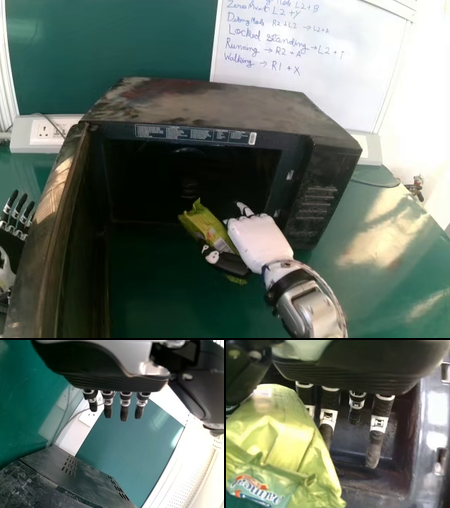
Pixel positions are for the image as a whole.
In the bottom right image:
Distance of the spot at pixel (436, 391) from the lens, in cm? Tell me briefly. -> 16.9cm.
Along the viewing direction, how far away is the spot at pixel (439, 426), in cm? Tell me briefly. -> That's 16.2cm.
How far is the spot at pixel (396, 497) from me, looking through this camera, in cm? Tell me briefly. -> That's 16.5cm.
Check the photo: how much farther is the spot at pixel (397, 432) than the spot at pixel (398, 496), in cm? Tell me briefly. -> It's 28.1cm deeper.
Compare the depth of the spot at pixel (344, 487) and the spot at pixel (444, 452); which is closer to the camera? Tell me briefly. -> Should be the spot at pixel (444, 452).
